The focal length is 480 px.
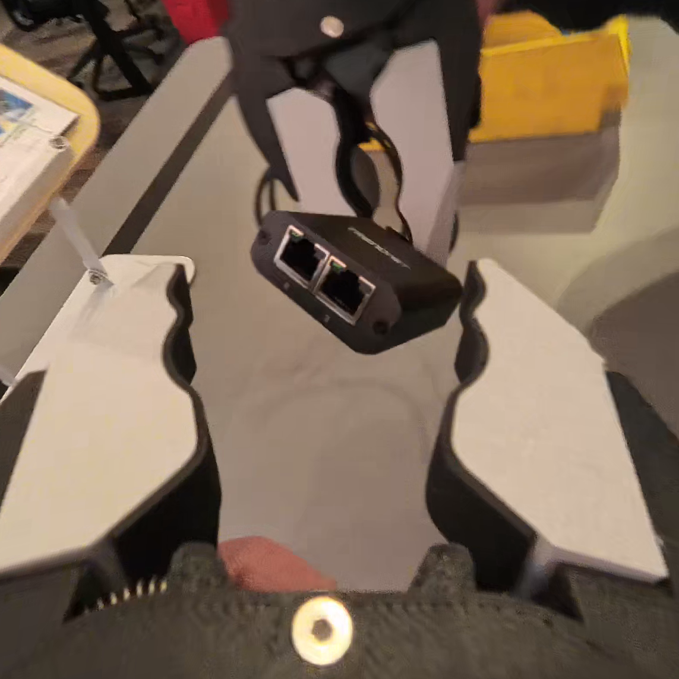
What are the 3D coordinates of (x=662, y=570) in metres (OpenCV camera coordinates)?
(0.039, 0.027, 0.062)

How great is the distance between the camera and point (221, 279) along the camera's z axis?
494 mm

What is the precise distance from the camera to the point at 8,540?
62mm

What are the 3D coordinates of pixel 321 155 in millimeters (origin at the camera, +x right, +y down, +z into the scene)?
(-7, -71, 177)

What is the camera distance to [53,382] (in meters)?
0.08

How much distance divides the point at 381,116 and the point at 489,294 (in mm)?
92

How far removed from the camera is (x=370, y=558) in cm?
31.8

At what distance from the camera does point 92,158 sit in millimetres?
2271

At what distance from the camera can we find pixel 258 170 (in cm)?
57.4

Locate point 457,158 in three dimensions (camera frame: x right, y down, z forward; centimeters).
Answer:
(4.2, -6.5, 16.5)

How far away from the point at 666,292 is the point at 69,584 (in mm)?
390

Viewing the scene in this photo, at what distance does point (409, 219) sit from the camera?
0.18 m

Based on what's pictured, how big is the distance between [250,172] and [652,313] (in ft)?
1.47

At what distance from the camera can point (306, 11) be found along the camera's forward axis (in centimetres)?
15.6

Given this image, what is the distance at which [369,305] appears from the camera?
0.419 ft
